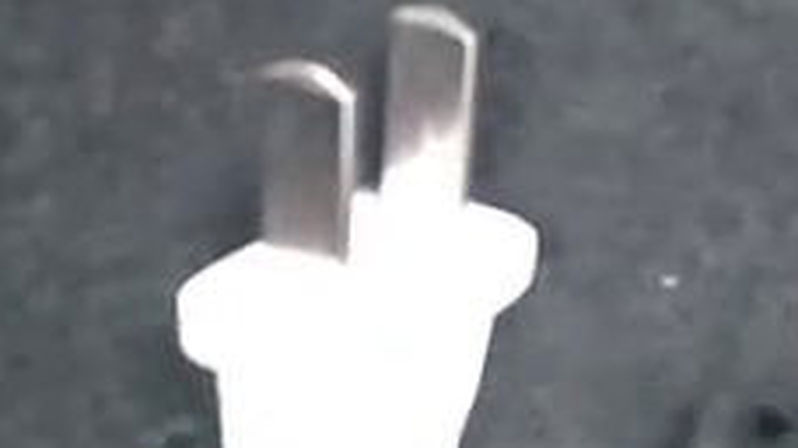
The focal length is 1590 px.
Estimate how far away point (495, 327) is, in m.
0.115
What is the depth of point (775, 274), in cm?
11.4
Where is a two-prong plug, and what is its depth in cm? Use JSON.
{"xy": [344, 355], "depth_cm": 10.6}
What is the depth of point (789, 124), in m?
0.110
